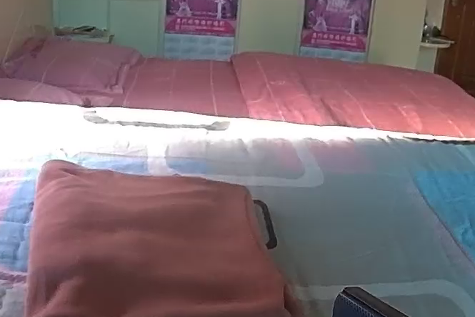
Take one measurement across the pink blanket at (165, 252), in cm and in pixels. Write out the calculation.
Actual size ≈ 24.2 cm
Edges: (28, 252), (268, 252)
Apparent size = 268 − 28 = 240 px
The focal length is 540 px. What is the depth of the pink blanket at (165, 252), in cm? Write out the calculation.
Distance from the camera = focal length × actual size ÷ apparent size = 540 × 24.2 ÷ 240 = 54.5 cm
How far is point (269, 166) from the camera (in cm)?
79.7
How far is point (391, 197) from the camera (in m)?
0.72
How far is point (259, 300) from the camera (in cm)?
46.7
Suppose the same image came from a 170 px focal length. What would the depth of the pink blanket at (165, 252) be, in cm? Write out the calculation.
Distance from the camera = focal length × actual size ÷ apparent size = 170 × 24.2 ÷ 240 = 17.1 cm
